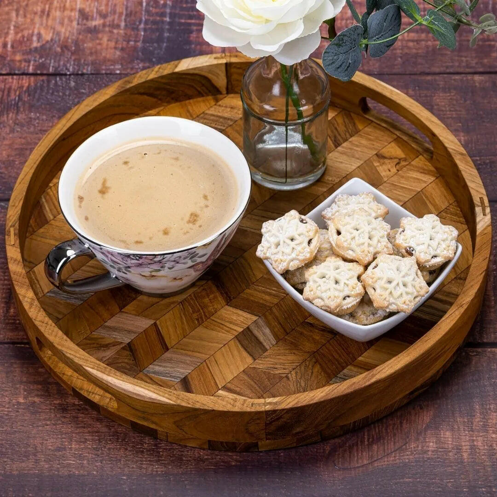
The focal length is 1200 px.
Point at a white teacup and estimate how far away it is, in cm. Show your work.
Position in the image: (130, 260)
Endpoints: (73, 291), (216, 132)
Span in the image = sqrt((216 - 73)**2 + (291 - 132)**2) = 214 px
Real span ~ 14.1 cm
Depth = focal length * real span / span in the image = 1200 * 14.1 / 214 = 79.1 cm
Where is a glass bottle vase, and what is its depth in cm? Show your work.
Position in the image: (286, 123)
Endpoints: (284, 65), (286, 189)
Span in the image = sqrt((286 - 284)**2 + (189 - 65)**2) = 124 px
Real span ~ 8.6 cm
Depth = focal length * real span / span in the image = 1200 * 8.6 / 124 = 83.2 cm
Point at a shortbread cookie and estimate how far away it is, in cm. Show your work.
Position in the image: (289, 241)
Endpoints: (261, 258), (315, 223)
Span in the image = sqrt((315 - 261)**2 + (258 - 223)**2) = 64 px
Real span ~ 4.1 cm
Depth = focal length * real span / span in the image = 1200 * 4.1 / 64 = 76.9 cm
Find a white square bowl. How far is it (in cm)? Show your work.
Position in the image: (393, 222)
Endpoints: (350, 337), (374, 188)
Span in the image = sqrt((374 - 350)**2 + (337 - 188)**2) = 151 px
Real span ~ 9.6 cm
Depth = focal length * real span / span in the image = 1200 * 9.6 / 151 = 76.3 cm
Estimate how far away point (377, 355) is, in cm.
78.5
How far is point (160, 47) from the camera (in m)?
0.993
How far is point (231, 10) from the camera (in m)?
0.730
